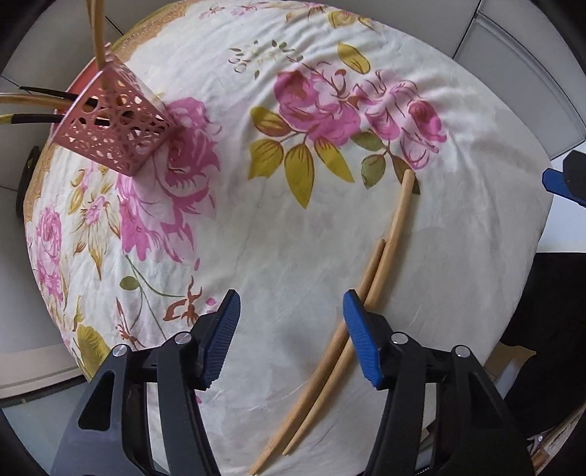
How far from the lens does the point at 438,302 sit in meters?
0.125

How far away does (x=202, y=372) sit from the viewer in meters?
0.066

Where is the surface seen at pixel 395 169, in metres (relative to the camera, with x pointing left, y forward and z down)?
(-0.070, 0.139, -0.048)

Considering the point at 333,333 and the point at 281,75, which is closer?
the point at 333,333

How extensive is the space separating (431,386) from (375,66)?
0.872 feet

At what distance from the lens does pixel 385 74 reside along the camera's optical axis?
145 millimetres

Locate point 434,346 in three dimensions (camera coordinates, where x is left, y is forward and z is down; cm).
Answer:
(-9.8, 12.2, 7.4)

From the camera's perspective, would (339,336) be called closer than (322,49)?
Yes

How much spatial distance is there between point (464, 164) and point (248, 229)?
0.171 meters

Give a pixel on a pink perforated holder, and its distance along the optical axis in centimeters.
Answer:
[117,121], 11.6 centimeters

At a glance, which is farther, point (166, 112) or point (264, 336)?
point (166, 112)

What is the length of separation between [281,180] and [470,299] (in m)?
0.161

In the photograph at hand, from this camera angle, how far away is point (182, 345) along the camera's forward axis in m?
0.071

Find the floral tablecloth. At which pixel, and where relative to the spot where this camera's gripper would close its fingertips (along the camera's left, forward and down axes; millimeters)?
[293,220], offset (-1, 16, -47)

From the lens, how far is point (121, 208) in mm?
171

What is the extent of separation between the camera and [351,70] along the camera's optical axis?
0.150 metres

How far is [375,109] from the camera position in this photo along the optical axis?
14.3 centimetres

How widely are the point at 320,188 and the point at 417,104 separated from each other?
11.3cm

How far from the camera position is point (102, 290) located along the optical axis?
0.548 ft
